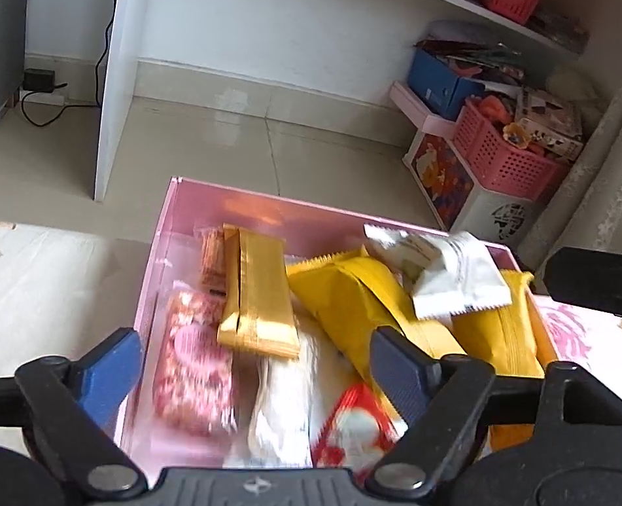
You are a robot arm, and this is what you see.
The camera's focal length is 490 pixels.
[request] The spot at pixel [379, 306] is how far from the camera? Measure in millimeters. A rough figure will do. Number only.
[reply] 258
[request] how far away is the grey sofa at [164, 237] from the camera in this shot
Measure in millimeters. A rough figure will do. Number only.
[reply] Not in the image
